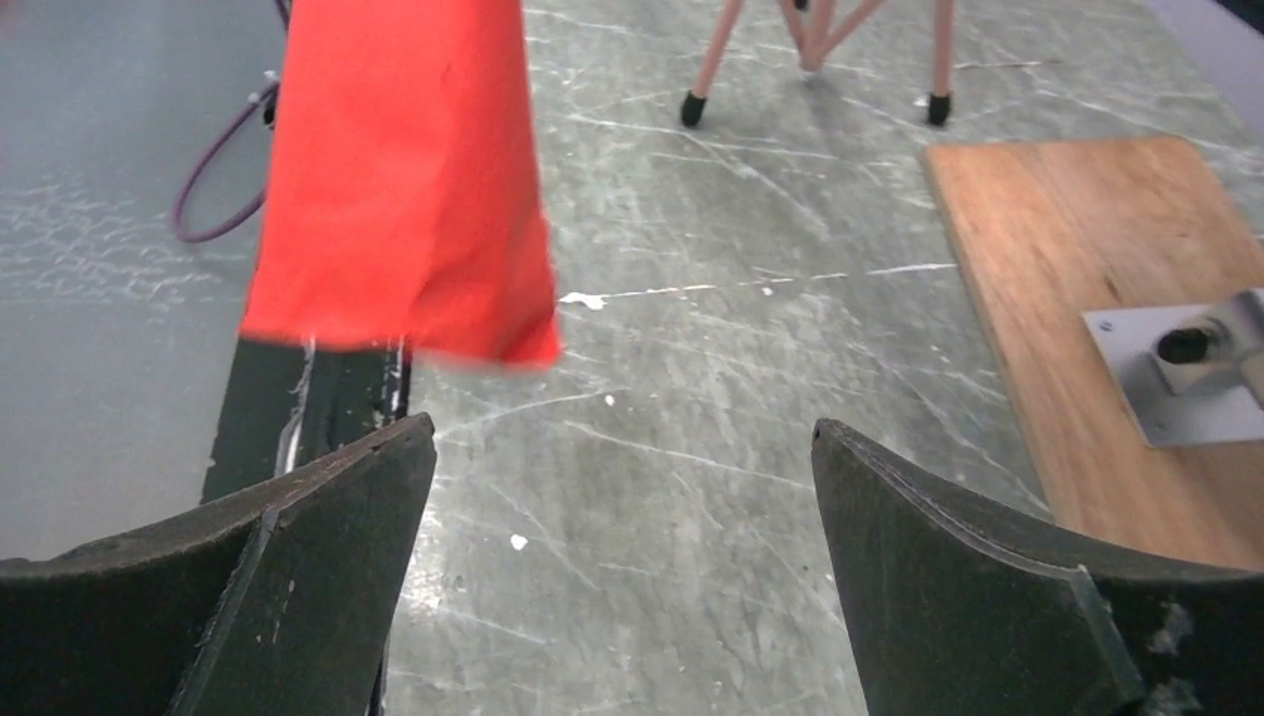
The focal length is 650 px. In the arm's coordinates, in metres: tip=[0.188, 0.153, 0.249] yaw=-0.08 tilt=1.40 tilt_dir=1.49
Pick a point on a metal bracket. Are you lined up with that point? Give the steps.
Metal bracket: at (1200, 416)
Spot straight below the gripper: (640, 611)
Gap right in the image ≈ 0.352 m
Gap up in the image ≈ 0.112 m
Image right, in the arm's axes = (cos(yaw), sin(yaw)) = (cos(-0.08), sin(-0.08)) = (0.997, -0.080)
Image up, in the arm's axes = (-sin(yaw), cos(yaw)) = (0.080, 0.997)
Move = gap right × image right + gap up × image up = 0.352 × (0.997, -0.080) + 0.112 × (0.080, 0.997) = (0.360, 0.084) m
Goal = tip + move = (0.188, 0.153) + (0.360, 0.084) = (0.548, 0.237) m
Length of the move = √(0.360² + 0.084²) = 0.370 m
Lined up (within 0.02 m)? 0.370 ≥ 0.02, so no
